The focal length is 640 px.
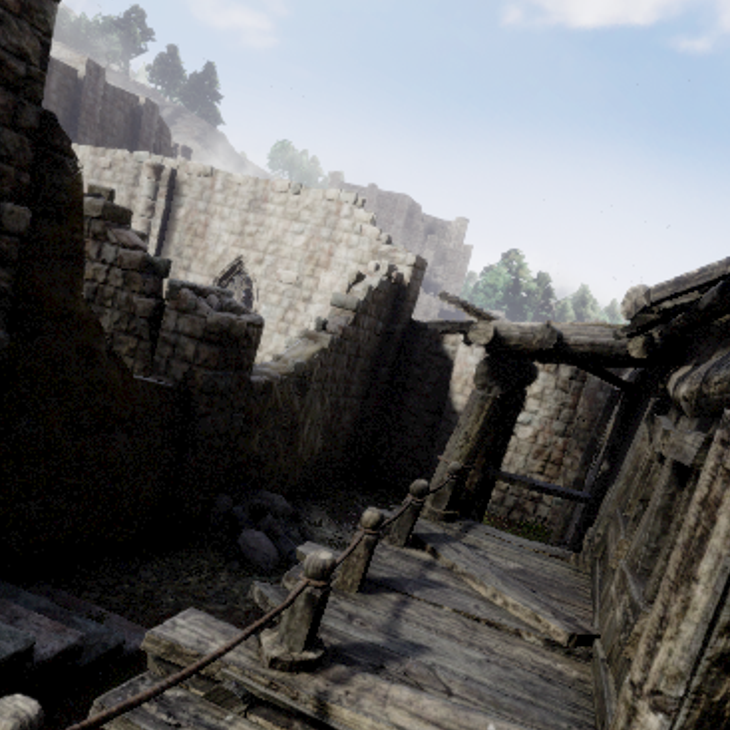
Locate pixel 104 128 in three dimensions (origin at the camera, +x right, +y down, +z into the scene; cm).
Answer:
(-1334, -1191, 3395)

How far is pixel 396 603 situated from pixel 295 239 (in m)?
18.0

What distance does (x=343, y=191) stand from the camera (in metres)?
21.5

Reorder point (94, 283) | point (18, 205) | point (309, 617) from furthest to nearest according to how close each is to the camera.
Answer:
point (94, 283), point (18, 205), point (309, 617)

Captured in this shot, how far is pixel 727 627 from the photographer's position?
2973mm

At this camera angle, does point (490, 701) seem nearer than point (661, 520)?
Yes

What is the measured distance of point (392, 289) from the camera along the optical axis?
20.2 metres

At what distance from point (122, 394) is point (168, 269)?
3834 mm

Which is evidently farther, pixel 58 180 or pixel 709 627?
pixel 58 180

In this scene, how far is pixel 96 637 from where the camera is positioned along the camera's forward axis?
724 cm

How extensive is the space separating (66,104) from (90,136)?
1696mm

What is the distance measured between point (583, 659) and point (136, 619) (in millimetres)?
6289

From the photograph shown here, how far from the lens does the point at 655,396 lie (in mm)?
8367

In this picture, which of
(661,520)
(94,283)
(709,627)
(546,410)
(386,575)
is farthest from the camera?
(546,410)

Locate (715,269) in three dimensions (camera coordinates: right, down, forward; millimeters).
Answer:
(2066, -544, 3856)

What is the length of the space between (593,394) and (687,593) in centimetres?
1833

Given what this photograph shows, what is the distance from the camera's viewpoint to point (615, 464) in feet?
31.8

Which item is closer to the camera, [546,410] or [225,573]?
[225,573]

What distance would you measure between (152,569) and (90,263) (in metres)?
6.29

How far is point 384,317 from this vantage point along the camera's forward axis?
2017 cm

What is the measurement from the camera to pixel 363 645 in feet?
14.8

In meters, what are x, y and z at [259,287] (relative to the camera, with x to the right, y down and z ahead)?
(-3.66, -2.58, 22.45)

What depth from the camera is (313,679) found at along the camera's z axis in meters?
3.85
